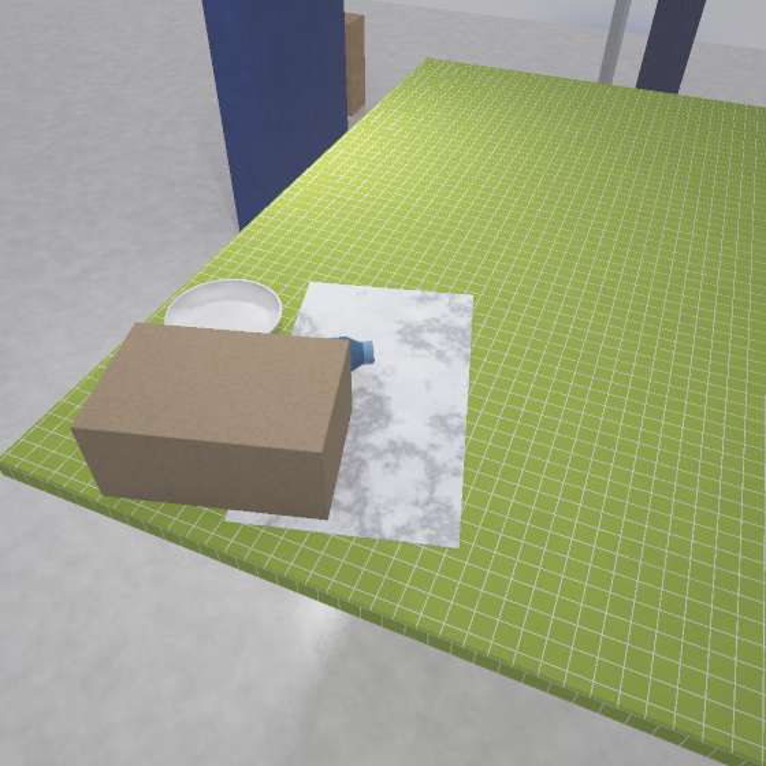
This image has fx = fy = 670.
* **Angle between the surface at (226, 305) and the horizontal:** 0°
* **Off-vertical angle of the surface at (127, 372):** 90°
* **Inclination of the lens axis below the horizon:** 44°
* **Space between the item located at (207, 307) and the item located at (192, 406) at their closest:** 2.4 in
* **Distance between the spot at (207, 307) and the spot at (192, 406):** 12.8 in
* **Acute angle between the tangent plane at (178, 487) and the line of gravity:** 0°
